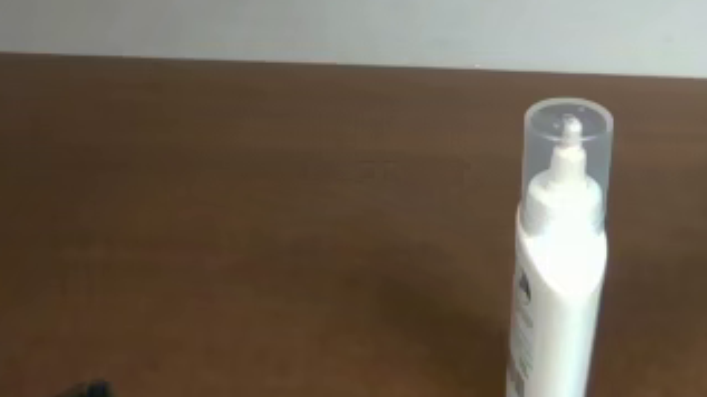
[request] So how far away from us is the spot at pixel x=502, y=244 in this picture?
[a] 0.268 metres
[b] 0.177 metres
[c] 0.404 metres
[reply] [c]
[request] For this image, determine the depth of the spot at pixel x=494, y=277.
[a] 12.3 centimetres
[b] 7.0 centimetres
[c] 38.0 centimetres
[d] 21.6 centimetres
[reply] [c]
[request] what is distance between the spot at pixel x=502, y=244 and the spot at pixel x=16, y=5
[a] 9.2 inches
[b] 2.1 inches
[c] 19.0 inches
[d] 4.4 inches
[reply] [c]
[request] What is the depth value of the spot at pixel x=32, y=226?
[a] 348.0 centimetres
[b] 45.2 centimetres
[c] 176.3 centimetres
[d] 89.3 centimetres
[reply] [b]
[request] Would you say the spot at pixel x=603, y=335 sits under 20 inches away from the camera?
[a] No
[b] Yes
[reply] [b]
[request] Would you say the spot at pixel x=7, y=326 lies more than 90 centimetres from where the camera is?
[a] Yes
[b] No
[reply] [b]
